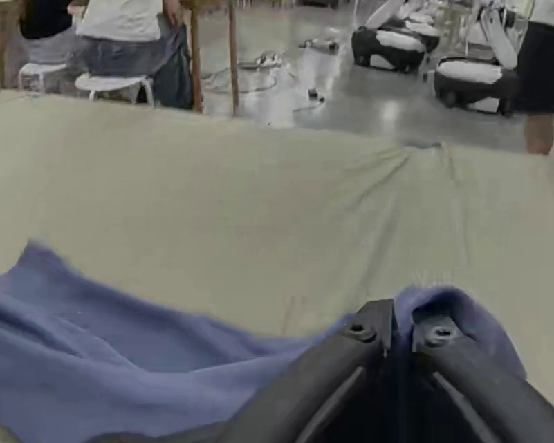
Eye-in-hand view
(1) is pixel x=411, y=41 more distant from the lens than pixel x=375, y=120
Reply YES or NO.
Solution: YES
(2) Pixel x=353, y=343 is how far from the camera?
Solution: 0.3 ft
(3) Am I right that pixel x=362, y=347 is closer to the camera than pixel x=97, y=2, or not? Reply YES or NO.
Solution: YES
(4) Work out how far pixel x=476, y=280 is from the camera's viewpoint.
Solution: 1.8 ft
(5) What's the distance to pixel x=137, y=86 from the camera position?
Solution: 4.9 ft
